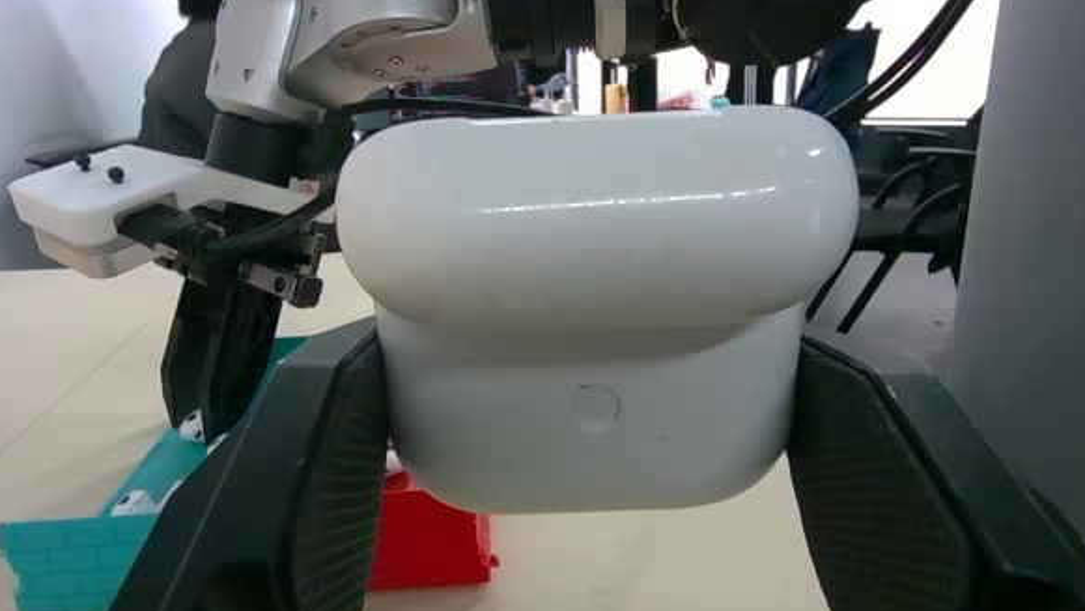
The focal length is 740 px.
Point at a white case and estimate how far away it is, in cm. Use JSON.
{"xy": [591, 312], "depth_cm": 7.5}
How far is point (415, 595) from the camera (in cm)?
26.1
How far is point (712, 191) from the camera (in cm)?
7.2
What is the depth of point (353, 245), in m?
0.078
